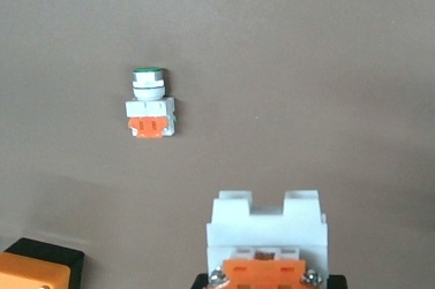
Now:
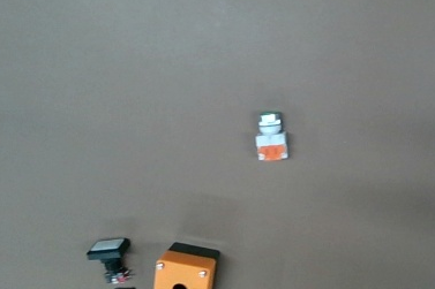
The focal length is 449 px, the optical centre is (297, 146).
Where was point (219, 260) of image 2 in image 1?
[81, 266]
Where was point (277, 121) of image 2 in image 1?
[159, 82]
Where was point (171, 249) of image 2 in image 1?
[10, 249]
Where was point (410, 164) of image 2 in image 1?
[343, 153]
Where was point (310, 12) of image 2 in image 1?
out of view
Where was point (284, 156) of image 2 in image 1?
[167, 132]
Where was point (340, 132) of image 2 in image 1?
[250, 104]
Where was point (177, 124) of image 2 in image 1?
[17, 76]
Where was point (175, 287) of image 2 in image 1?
out of view
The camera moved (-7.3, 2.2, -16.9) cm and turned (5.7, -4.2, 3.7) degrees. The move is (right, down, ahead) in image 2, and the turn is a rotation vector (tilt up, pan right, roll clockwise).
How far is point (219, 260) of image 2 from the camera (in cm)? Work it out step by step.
Same point in image 1: (81, 266)
Lens distortion: small
Without the rotation = (81, 266) rotated by (-5.7, 4.2, -3.7) degrees = (123, 324)
Disparity in x = 123 - 219 = -96 px
Pixels from centre = 123 - 297 = -174 px
Depth = (focal length * move right - pixels from centre * move ahead) / disparity = (449 * (-7.3) - (-174) * (-16.9)) / (-96) = (-3277.7 - 2940.6) / (-96) = -6218.3 / (-96) = 64.8 cm
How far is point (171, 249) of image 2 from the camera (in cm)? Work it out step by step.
Same point in image 1: (10, 249)
Lens distortion: small
Without the rotation = (10, 249) rotated by (-5.7, 4.2, -3.7) degrees = (55, 309)
Disparity in x = 55 - 171 = -116 px
Pixels from centre = 55 - 297 = -242 px
Depth = (focal length * move right - pixels from centre * move ahead) / disparity = (449 * (-7.3) - (-242) * (-16.9)) / (-116) = (-3277.7 - 4089.8) / (-116) = -7367.5 / (-116) = 63.5 cm
